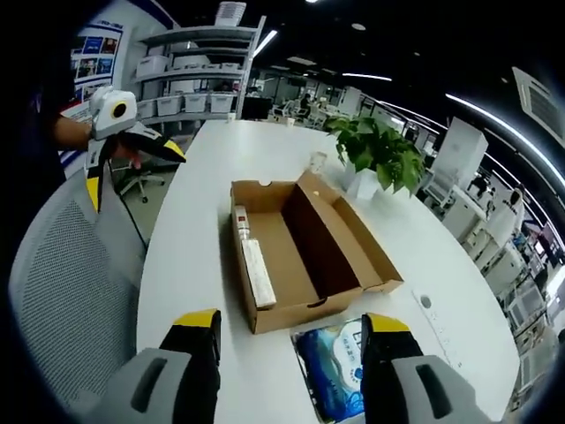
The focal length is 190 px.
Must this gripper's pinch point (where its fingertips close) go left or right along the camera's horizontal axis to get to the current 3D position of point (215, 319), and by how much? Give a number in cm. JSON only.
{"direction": "left", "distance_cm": 5.5}

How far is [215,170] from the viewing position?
0.583 m

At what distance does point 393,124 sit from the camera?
15.176 ft

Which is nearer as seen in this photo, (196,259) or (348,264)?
(348,264)

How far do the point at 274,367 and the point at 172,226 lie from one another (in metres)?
0.344

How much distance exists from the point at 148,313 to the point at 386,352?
31.6 cm

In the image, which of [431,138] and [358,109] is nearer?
[431,138]

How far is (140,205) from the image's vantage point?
1.370 m

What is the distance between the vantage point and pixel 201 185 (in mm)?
493

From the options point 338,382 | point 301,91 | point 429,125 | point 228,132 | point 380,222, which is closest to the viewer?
point 338,382

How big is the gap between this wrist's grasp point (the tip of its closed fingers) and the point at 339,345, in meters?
0.124

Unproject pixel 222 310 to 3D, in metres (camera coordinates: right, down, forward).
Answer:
(-0.110, 0.129, 0.257)

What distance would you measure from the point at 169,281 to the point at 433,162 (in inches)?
215.95

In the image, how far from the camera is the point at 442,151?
3425 millimetres

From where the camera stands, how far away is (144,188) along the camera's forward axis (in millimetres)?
1549

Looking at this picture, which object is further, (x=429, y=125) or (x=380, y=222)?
(x=429, y=125)

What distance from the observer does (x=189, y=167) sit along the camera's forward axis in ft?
1.852

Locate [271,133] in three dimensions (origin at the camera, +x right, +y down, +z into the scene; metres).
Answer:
(-0.138, -0.624, 1.123)

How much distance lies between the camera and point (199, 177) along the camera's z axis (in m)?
0.528

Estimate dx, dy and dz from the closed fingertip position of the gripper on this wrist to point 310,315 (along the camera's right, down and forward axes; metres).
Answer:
(0.014, 0.070, 0.116)

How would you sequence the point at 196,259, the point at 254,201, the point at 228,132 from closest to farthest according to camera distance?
the point at 196,259 < the point at 254,201 < the point at 228,132

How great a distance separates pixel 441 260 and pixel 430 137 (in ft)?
18.467

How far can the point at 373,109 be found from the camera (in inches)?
186.94

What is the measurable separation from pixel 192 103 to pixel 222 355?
7.792 feet

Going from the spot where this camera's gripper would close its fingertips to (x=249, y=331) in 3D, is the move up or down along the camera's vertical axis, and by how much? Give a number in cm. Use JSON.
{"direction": "down", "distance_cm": 10.0}

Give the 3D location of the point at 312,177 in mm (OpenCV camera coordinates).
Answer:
(49, -123, 449)

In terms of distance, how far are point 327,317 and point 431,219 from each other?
2.653 feet
